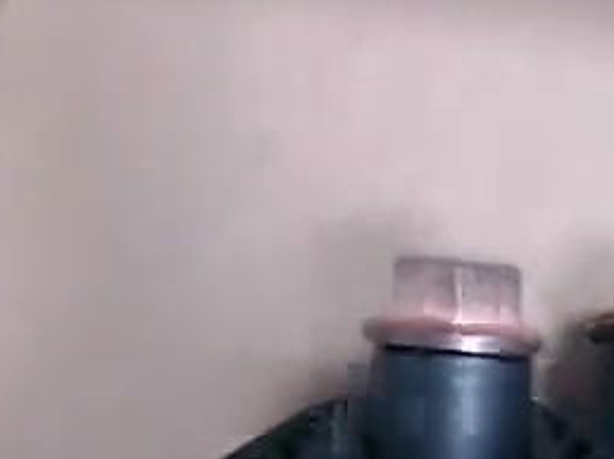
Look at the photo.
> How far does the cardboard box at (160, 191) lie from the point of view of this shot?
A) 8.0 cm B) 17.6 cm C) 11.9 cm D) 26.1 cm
B
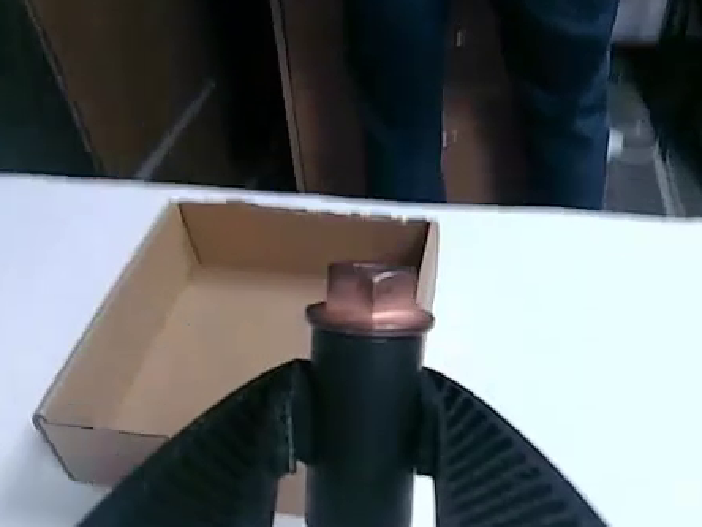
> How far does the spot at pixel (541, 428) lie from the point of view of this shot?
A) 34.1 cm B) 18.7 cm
A
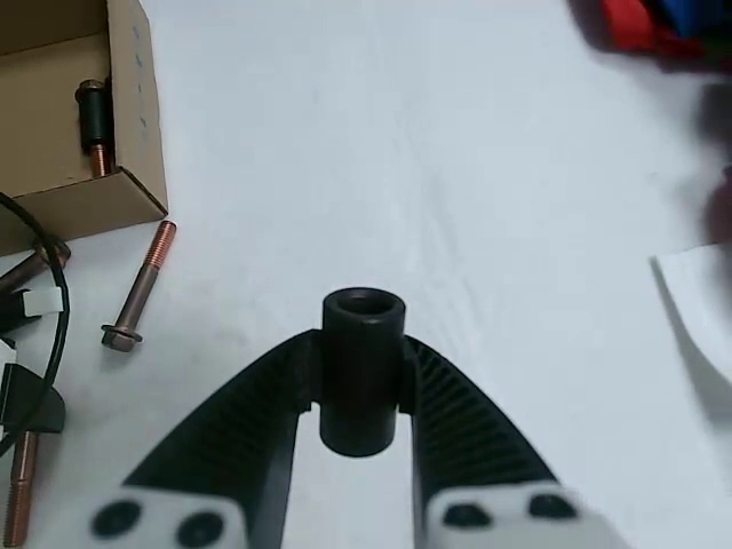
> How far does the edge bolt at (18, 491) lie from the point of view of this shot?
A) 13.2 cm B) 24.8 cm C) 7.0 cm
B
